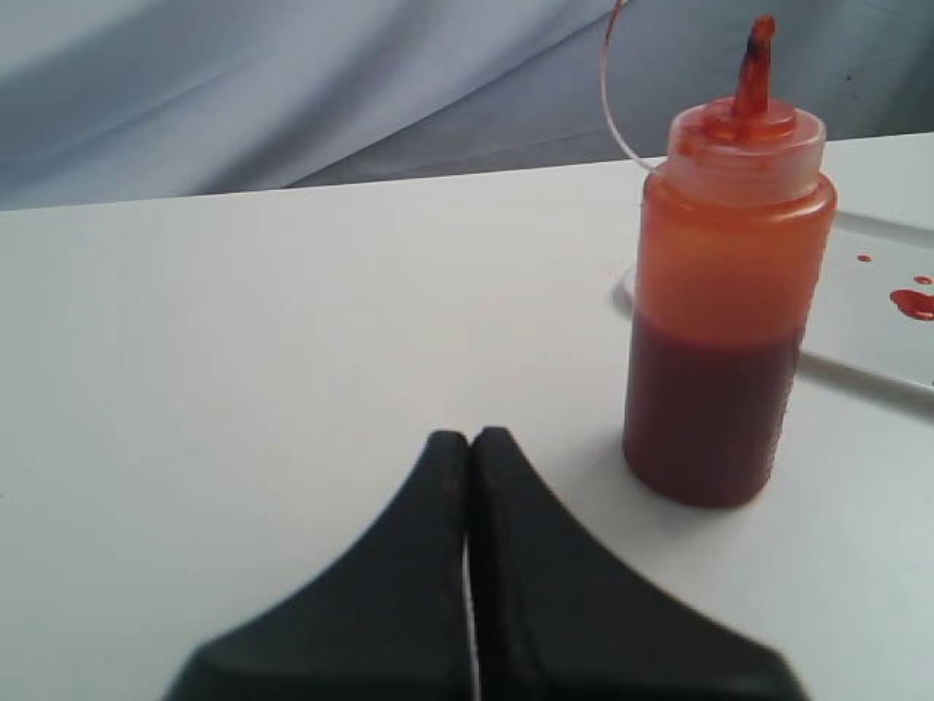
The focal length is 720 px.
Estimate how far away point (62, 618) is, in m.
0.319
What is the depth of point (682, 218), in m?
0.279
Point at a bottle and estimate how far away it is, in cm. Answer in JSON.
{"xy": [727, 278], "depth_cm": 27.8}
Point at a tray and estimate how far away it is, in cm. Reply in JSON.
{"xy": [874, 314], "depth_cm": 47.0}
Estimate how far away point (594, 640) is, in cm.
6.5
